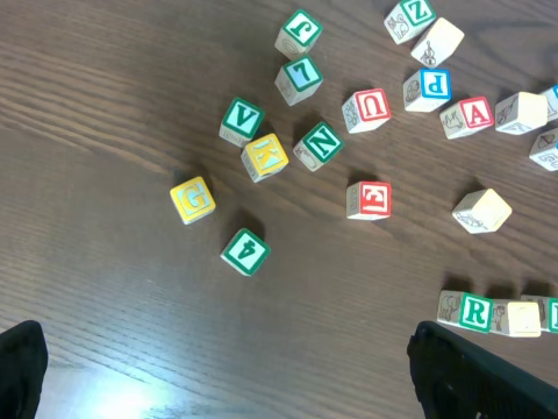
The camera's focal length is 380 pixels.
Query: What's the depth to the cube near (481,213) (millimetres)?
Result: 344 mm
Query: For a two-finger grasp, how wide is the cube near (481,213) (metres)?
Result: 0.041 m
